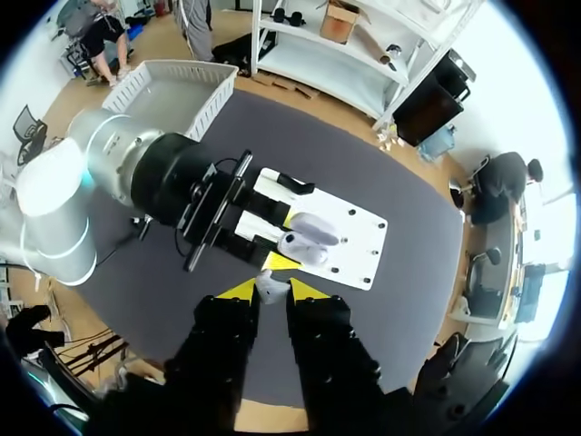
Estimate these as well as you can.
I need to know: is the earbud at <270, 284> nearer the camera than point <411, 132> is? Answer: yes
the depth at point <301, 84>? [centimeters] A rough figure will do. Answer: About 134 centimeters from the camera.
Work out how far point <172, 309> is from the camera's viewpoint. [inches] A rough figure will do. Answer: Depth: 12 inches.
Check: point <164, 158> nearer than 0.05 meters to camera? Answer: no
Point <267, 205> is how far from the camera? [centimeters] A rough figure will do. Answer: Point <267, 205> sits about 18 centimeters away.
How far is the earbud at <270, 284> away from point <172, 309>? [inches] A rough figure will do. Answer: ~12 inches
